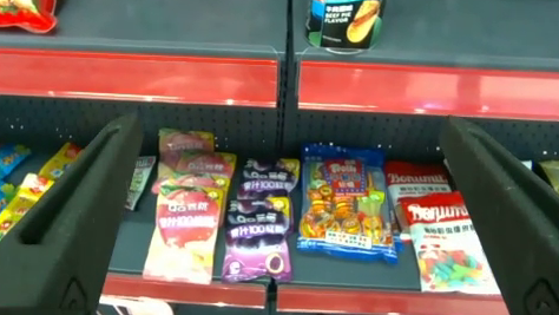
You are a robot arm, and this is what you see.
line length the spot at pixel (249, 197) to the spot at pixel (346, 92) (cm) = 42.3
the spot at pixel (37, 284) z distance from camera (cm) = 6.9
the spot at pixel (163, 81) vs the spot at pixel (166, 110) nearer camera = spot at pixel (163, 81)
